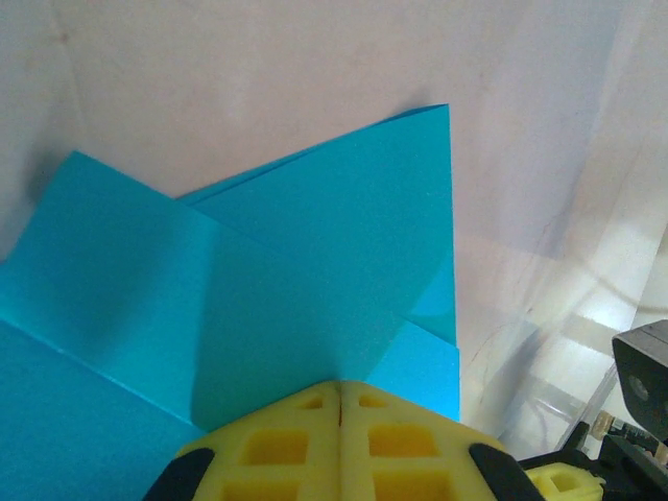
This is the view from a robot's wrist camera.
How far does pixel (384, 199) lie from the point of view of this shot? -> 82mm
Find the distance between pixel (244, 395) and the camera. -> 72mm
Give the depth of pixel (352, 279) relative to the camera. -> 82mm
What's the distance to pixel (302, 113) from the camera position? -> 64mm
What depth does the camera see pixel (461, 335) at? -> 136mm
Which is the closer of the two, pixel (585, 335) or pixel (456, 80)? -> pixel (456, 80)
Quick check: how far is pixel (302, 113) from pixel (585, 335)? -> 324mm
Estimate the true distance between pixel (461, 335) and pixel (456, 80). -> 82mm
